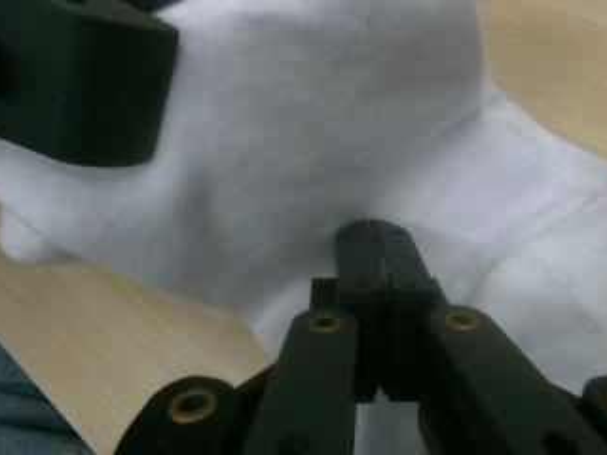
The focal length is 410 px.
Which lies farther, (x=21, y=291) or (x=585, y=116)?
(x=21, y=291)

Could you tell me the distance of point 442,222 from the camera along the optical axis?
9.5cm

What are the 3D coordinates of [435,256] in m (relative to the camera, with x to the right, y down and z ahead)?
(0.031, 0.007, 0.095)

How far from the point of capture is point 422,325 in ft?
0.229

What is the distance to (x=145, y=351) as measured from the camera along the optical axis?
0.144 m

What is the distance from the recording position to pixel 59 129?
0.175 ft

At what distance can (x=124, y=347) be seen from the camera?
148 mm

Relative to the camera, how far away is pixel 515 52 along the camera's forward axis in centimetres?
11.8

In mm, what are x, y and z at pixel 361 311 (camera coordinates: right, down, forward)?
(10, 15, 73)

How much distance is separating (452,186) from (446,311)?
3.8 cm

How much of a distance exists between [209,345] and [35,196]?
0.275 feet

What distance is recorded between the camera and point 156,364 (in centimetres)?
14.2

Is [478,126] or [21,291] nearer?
[478,126]

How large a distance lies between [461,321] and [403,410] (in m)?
0.036

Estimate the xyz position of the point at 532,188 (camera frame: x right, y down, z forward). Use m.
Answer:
(0.053, -0.009, 0.093)

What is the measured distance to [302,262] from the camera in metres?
0.094

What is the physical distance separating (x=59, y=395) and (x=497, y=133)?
0.171 meters

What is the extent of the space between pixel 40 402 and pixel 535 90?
10.06 inches

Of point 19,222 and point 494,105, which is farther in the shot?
point 494,105

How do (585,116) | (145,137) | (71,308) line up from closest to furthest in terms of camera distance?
1. (145,137)
2. (585,116)
3. (71,308)

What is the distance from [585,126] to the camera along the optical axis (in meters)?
0.107

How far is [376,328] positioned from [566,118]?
0.280 feet

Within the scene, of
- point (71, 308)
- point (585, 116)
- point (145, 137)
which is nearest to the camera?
point (145, 137)
